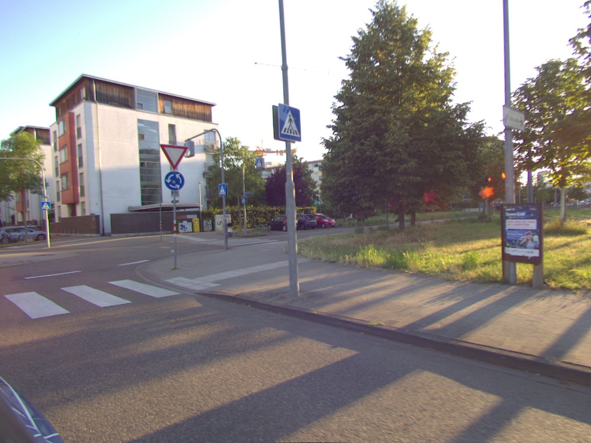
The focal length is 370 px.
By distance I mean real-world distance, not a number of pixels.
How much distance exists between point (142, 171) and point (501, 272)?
4132 cm

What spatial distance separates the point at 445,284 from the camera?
22.8 ft

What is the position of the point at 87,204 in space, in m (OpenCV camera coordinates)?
(-19.74, -1.55, 36.16)

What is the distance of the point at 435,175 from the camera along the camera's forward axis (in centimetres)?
1631

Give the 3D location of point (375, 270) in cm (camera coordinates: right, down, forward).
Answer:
(194, 115, 884)

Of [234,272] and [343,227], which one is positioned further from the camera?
[343,227]

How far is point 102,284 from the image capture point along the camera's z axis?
9.63 meters

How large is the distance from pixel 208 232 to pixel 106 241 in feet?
28.6

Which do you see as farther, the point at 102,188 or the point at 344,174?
the point at 102,188

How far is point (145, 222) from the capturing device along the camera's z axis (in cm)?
3254

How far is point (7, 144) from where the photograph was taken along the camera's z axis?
30334 mm

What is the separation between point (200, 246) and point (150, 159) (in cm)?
2150

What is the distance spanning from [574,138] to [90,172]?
124ft

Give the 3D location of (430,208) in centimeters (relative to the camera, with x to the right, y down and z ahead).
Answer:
(562, -54, 1505)

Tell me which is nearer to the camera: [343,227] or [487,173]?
[487,173]

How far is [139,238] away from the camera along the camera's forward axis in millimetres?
31049

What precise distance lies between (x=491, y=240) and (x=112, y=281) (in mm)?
14157

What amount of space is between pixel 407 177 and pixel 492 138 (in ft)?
12.8

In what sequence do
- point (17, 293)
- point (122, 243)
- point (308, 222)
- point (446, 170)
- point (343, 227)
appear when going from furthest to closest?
point (343, 227)
point (308, 222)
point (122, 243)
point (446, 170)
point (17, 293)

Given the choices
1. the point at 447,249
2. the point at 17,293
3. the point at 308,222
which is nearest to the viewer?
the point at 17,293

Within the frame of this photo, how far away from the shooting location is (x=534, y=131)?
56.4 feet

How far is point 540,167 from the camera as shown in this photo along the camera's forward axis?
1872 centimetres

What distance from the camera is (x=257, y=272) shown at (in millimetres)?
10090
